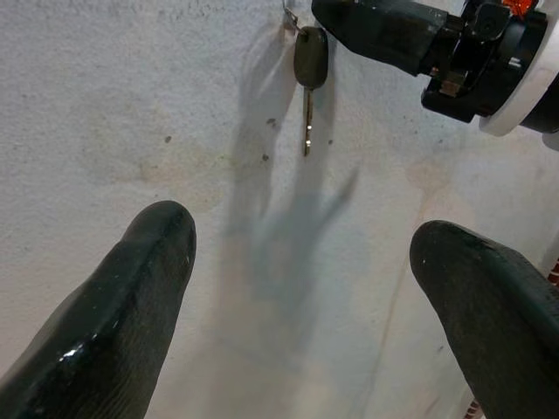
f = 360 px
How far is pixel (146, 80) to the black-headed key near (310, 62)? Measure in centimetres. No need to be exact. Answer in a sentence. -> The vector from pixel (146, 80) to the black-headed key near (310, 62) has a length of 10 cm.
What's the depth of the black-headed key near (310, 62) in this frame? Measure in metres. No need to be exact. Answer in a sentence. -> Seen from the camera, the black-headed key near (310, 62) lies at a depth of 0.23 m.
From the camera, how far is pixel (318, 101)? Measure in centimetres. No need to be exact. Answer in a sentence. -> The camera is separated from pixel (318, 101) by 26 cm.
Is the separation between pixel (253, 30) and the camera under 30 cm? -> yep
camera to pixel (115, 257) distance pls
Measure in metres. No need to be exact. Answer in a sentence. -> Pixel (115, 257) lies at roughly 0.07 m from the camera.
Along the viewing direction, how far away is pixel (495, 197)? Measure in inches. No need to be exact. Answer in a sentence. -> In camera coordinates, pixel (495, 197) has a depth of 16 in.
